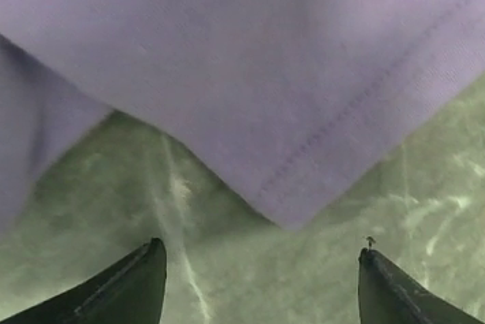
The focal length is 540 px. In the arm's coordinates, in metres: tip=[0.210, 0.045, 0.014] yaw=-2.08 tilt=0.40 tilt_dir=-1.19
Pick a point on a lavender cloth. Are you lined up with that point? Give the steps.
Lavender cloth: pixel (286, 14)
Spot straight below the gripper: (253, 235)
Error right in the picture ≈ 0.009 m
Error up in the picture ≈ 0.064 m
Picture right, in the arm's axes = (cos(yaw), sin(yaw)) = (cos(-2.08), sin(-2.08)) = (-0.487, -0.873)
Picture up, in the arm's axes = (-sin(yaw), cos(yaw)) = (0.873, -0.487)
Move = error right * picture right + error up * picture up = 0.009 * (-0.487, -0.873) + 0.064 * (0.873, -0.487) = (0.051, -0.039) m
Goal = tip + move = (0.210, 0.045) + (0.051, -0.039) = (0.261, 0.006) m
Distance to move = sqrt(0.051^2 + (-0.039)^2) = 0.064 m
Lined up (within 0.02 m)? 0.064 >= 0.02, so no
